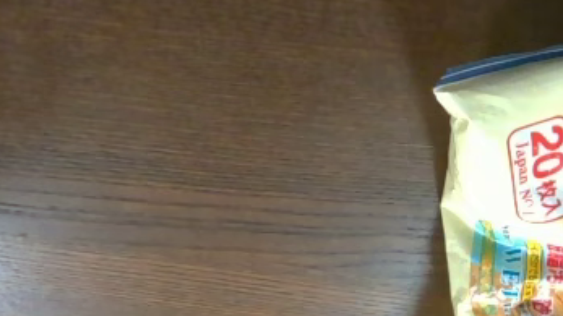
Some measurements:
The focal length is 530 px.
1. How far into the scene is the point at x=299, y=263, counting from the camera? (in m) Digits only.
0.238
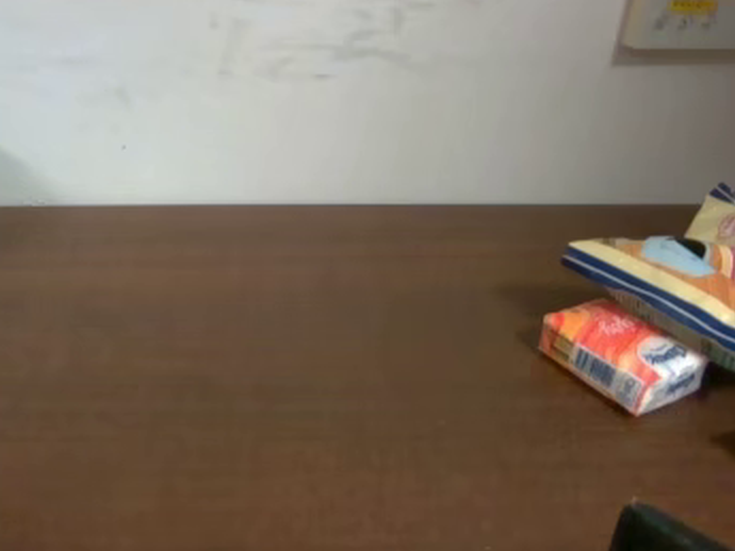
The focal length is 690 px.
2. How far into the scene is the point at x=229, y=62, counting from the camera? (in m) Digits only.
0.564
